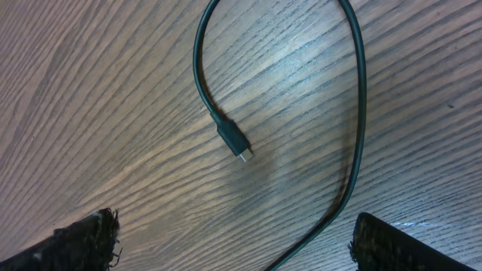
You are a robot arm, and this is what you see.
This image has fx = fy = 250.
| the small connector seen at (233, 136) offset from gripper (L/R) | 0.4 cm left |
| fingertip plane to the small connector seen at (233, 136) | 8.1 cm |
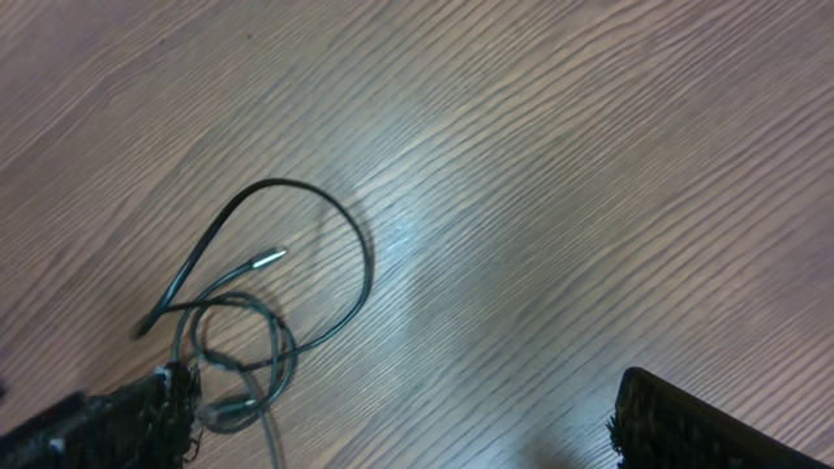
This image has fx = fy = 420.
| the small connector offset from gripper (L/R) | 12.2 cm left |
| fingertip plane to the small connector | 25.0 cm |
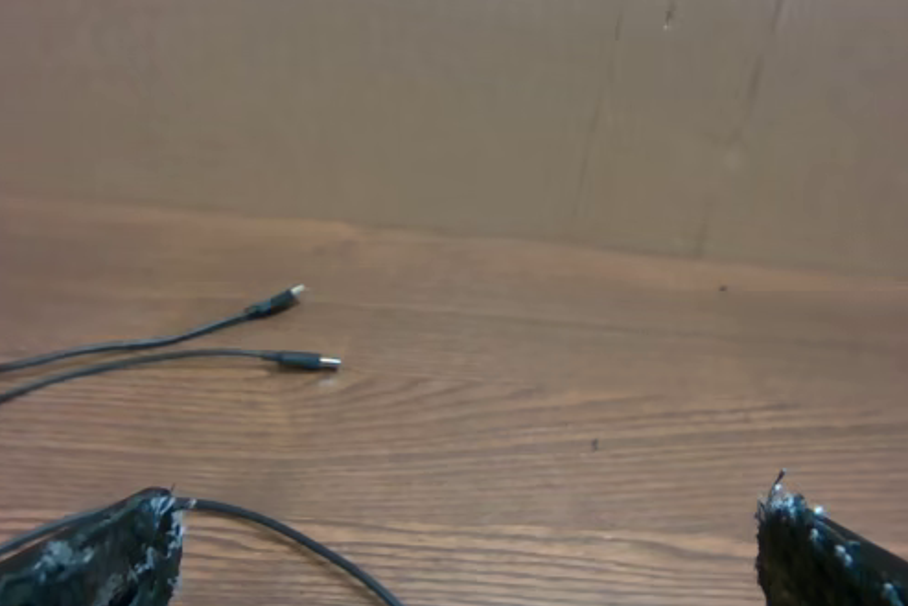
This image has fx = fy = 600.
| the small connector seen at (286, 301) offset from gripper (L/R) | 14.7 cm left |
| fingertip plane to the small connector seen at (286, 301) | 34.3 cm |
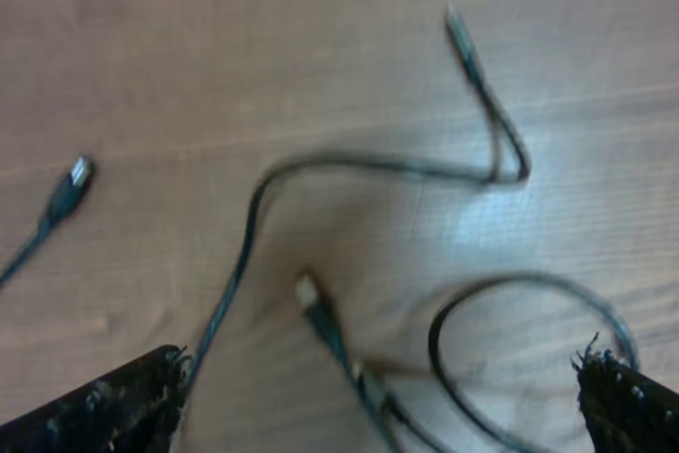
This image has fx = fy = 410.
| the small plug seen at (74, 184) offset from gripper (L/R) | 18.8 cm left |
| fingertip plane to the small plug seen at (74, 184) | 15.7 cm |
